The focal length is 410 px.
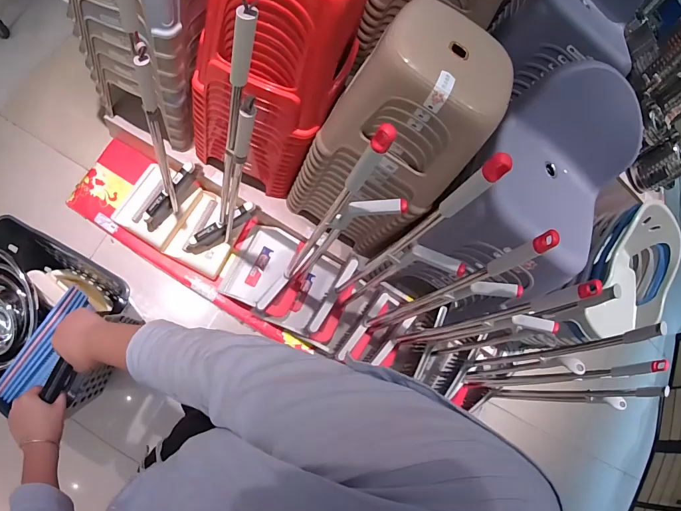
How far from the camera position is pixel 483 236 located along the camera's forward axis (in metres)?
0.883

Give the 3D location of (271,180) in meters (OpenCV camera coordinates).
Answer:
(-0.208, -0.228, 1.235)

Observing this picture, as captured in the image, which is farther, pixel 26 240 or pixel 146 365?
pixel 26 240

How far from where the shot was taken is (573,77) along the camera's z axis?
2.737ft

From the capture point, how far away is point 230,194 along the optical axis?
944 millimetres

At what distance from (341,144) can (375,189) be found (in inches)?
5.62

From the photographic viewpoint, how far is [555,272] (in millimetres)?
883

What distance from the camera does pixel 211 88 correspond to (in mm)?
905

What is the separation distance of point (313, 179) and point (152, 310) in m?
0.731

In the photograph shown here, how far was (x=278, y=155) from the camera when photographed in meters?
1.085

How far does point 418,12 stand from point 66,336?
82.7cm

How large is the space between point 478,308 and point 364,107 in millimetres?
704

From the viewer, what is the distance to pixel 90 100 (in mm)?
1338

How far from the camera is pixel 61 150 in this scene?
128.4 cm

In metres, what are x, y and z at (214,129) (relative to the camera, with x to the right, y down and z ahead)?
(-0.349, -0.357, 1.082)

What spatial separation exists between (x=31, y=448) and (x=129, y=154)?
4.144 feet

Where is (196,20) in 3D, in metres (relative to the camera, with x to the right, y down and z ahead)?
(-0.324, -0.573, 0.835)

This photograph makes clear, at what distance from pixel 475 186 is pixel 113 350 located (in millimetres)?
502

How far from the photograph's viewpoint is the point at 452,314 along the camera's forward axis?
1.273 meters
